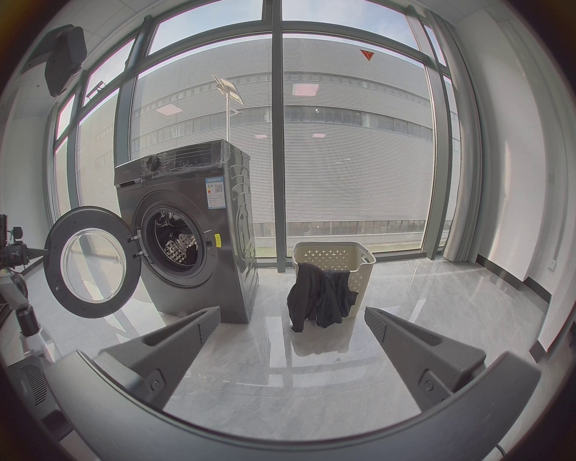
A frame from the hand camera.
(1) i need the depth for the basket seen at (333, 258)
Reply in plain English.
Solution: The distance between the lens and the basket seen at (333, 258) is 88.6 centimetres.
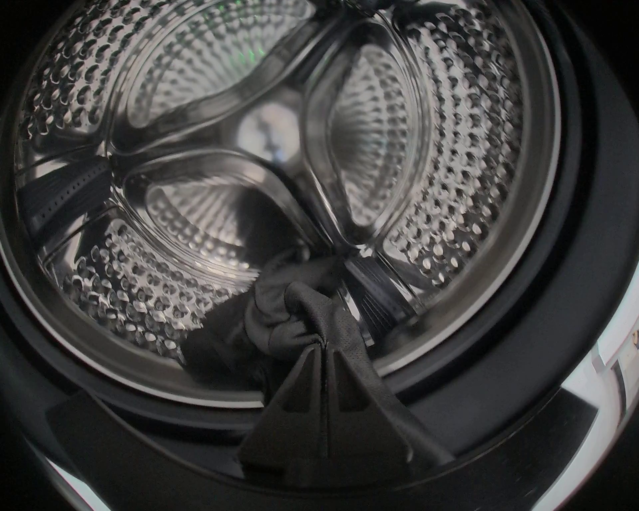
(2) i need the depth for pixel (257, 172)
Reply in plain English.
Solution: The distance between the lens and pixel (257, 172) is 20.3 centimetres.
